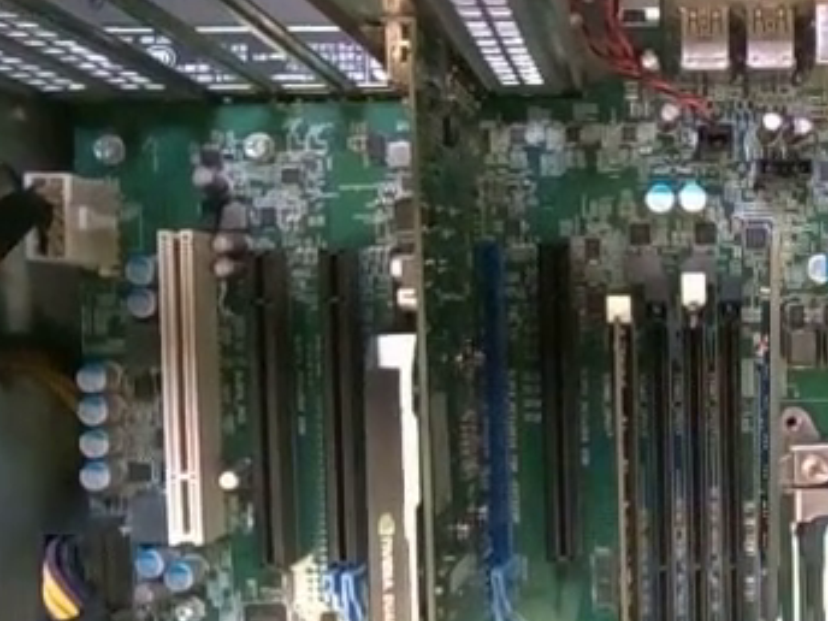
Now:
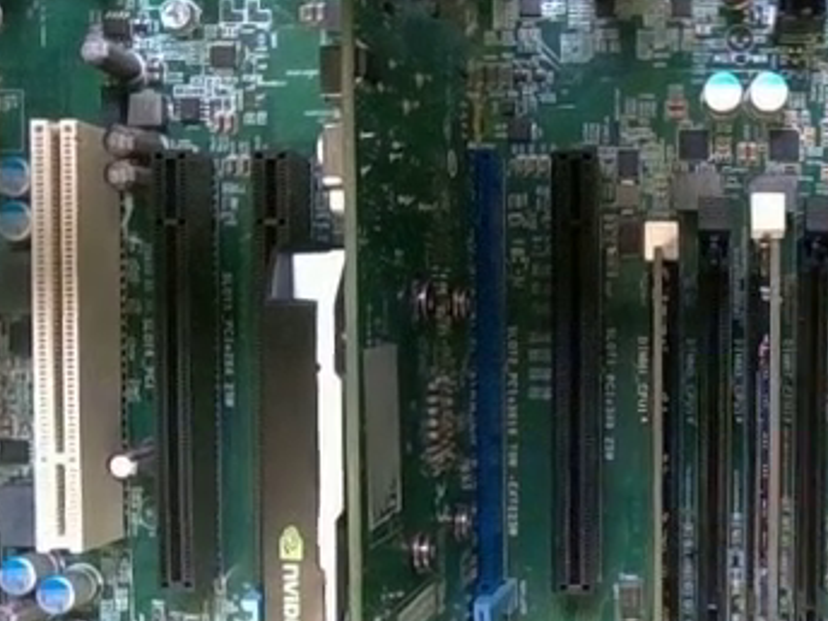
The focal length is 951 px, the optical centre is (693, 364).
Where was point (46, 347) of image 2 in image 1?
[173, 396]
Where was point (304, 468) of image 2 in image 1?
[391, 477]
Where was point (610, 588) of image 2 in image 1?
[588, 558]
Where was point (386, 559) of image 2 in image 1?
[443, 535]
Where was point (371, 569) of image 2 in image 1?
[438, 539]
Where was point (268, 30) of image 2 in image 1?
[324, 156]
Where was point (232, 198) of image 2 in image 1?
[300, 280]
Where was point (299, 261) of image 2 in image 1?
[382, 340]
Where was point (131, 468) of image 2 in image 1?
[235, 481]
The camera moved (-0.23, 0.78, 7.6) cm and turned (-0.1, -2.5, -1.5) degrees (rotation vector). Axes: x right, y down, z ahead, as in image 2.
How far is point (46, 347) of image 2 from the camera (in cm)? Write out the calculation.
Match in image 1: (173, 396)
Lens distortion: too large to triangulate
Depth ≈ 18.5 cm
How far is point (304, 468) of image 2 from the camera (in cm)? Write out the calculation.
Match in image 1: (391, 477)
Lens distortion: small
Without the rotation = (391, 477) rotated by (0.1, 2.5, 1.5) degrees = (433, 467)
Parallax in x = 433 - 304 = 129 px
Pixels from centre = 433 - 693 = -260 px
Depth = (focal length × move right - pixels from centre × move ahead) / parallax = (951 × (-0.23) - (-260) × 7.6) / 129 = (-218.73 - (-1976)) / 129 = 1757.27 / 129 = 13.6 cm
